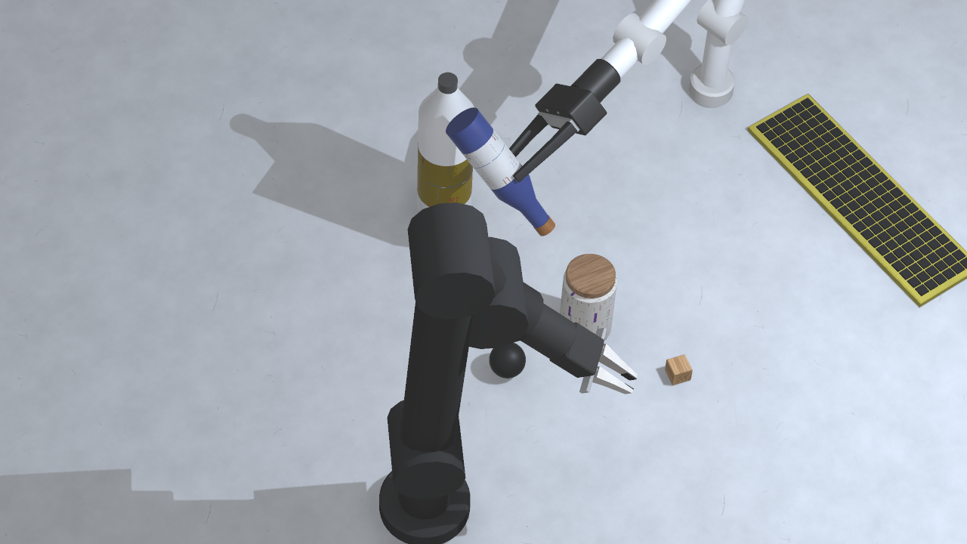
Has the point at (443, 180) got more than 21 feet of space between it and the camera? Answer yes or no.
=> No.
Has the block @ (678, 369) got more than 6 feet of space between it and the camera? Answer yes or no.
=> Yes.
Has the jar @ (589, 292) got more than 20 feet of space between it and the camera? Answer yes or no.
=> No.
Has the bottle @ (439, 150) got more than 20 feet of space between it and the camera? Answer yes or no.
=> No.
Has the keyboard @ (863, 199) got more than 6.9 feet of space between it and the camera? Answer yes or no.
=> Yes.
Has the point at (502, 191) got more than 6 feet of space between it and the camera? Answer yes or no.
=> Yes.
If you stretched a string from the bottle @ (439, 150) straight to the block @ (678, 369), how long would it be?
=> 1.6 feet.
